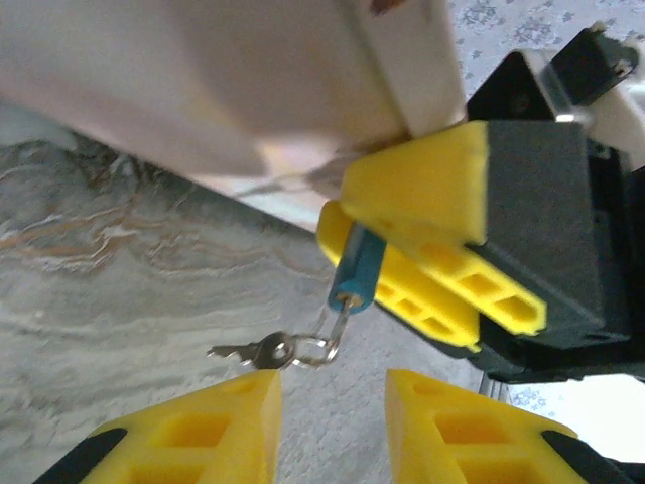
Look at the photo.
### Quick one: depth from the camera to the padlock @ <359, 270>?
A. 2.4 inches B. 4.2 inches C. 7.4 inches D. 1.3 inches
B

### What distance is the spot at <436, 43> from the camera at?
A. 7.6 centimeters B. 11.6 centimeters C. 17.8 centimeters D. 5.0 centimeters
A

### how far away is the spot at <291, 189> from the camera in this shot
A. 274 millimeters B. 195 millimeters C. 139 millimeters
C

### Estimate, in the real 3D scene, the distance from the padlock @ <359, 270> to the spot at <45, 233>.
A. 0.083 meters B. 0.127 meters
A

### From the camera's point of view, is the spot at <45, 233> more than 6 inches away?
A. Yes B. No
B

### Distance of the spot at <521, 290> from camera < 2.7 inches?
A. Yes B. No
B

